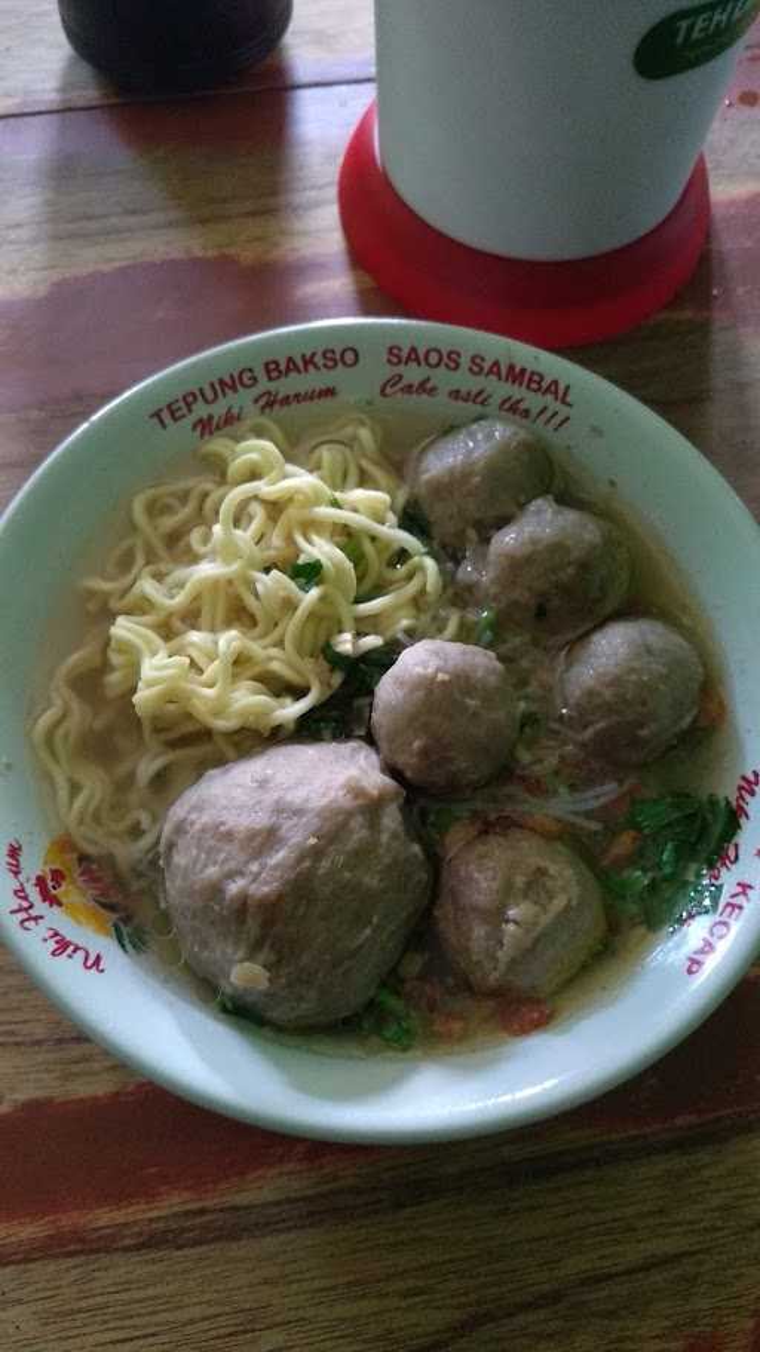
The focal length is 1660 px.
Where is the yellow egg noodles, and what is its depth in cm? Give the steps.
Location: (229, 620)
Edges: (60, 816), (380, 455)
Apparent size = √((380 - 60)² + (816 - 455)²) = 482 px
Real size ≈ 11.9 cm
Depth = focal length × real size / apparent size = 1660 × 11.9 / 482 = 41.0 cm
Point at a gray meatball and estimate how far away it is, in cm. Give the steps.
Location: (294, 878)
Edges: (291, 1027), (297, 745)
Apparent size = √((297 - 291)² + (1027 - 745)²) = 282 px
Real size ≈ 6.1 cm
Depth = focal length × real size / apparent size = 1660 × 6.1 / 282 = 35.9 cm
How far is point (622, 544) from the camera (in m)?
0.405
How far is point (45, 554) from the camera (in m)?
0.391
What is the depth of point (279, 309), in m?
0.458
